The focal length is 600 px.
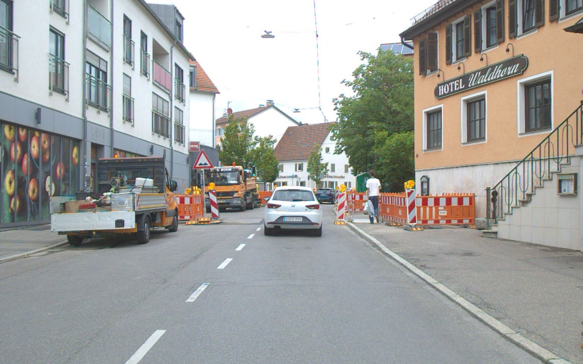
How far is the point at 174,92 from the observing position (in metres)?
40.2

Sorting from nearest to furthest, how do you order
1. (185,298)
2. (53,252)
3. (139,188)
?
(185,298)
(53,252)
(139,188)

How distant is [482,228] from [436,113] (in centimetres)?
559

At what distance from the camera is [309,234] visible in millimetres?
18282

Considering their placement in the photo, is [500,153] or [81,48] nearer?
[500,153]

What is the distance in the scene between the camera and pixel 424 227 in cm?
1900

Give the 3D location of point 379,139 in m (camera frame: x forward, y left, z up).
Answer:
(31.40, -4.60, 2.14)

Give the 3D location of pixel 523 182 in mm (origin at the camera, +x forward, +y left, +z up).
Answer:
(17763, -6894, -26)

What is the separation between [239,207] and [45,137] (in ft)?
51.0

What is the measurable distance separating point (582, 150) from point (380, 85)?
2271 centimetres

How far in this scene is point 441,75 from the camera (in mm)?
22204

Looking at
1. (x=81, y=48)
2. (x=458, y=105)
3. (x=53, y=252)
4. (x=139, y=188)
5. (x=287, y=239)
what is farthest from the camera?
(x=81, y=48)

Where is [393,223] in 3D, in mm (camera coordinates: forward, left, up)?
(21275, -3623, -1394)

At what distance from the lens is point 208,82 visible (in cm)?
6092

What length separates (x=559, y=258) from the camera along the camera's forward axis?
11826 mm

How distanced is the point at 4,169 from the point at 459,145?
14.8 metres

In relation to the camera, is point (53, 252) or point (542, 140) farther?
point (542, 140)

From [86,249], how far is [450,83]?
1344cm

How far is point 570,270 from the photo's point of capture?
10541mm

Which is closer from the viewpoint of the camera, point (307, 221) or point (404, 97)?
point (307, 221)

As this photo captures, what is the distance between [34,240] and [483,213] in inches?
538

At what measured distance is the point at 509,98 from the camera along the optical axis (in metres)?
18.4

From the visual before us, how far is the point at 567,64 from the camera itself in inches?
630
